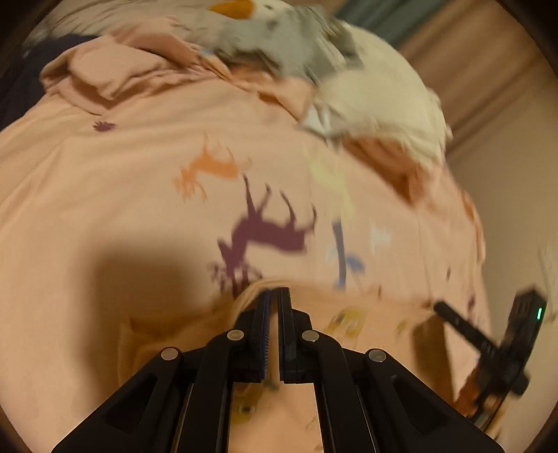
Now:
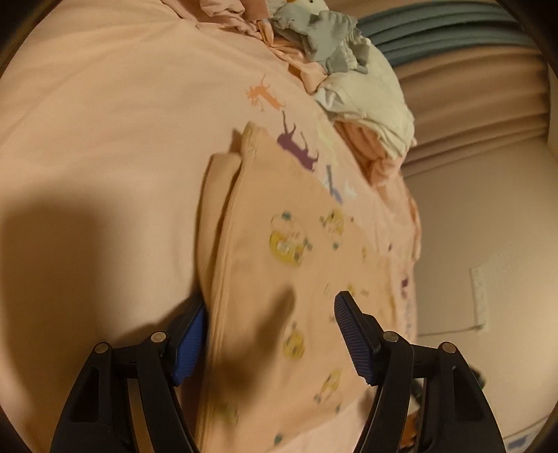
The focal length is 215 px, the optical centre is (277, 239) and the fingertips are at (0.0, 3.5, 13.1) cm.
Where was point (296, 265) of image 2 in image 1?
[247, 418]
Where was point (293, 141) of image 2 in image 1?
[265, 218]
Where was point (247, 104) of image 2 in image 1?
[177, 202]
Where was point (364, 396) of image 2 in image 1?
out of view
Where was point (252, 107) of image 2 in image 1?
[185, 203]
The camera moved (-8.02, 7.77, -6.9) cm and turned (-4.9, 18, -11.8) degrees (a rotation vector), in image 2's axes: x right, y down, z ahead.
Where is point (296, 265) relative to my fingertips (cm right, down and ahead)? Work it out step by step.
Same point in image 1: (247, 418)
Lens distortion: too large to triangulate
Depth: about 15.6 cm
Right of the camera = (x - centre x) * depth / focal length = (296 - 277) * 15.6 / 215 = 1.4 cm
Down from the camera = (y - centre y) * depth / focal length = (265 - 239) * 15.6 / 215 = 1.9 cm
Offset = (right, down, depth) - fingertips = (1.4, 1.9, 15.6) - (0.0, 3.5, 13.1) = (1.4, -1.6, 2.5) cm
Between the fingers? no
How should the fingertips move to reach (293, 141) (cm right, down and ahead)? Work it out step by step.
Same point in image 1: (265, 218)
Lens distortion: small
Without the rotation = (265, 218) rotated by (4.9, -18, 11.8) degrees = (201, 188)
Shift in x = 201 - 293 = -92 px
Pixels from centre = 201 - 277 = -76 px
Depth = (focal length * move right - pixels from centre * move ahead) / shift = (215 * (-8.02) - (-76) * (-6.9)) / (-92) = (-1724.3 - 524.4) / (-92) = -2248.7 / (-92) = 24.4 cm
Right of the camera: about 1.9 cm
Down from the camera: about -11.9 cm
Offset = (right, down, depth) - fingertips = (1.9, -11.9, 24.4) - (0.0, 3.5, 13.1) = (1.9, -15.4, 11.3) cm
Between the fingers? no
